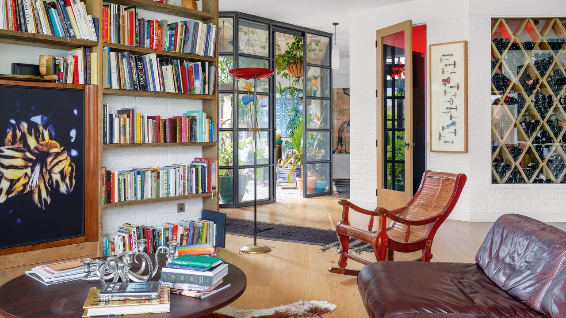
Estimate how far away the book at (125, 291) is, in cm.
182.7
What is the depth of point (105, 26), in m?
3.395
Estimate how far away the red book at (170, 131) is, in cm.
383.2
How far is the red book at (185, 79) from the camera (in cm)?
391.4
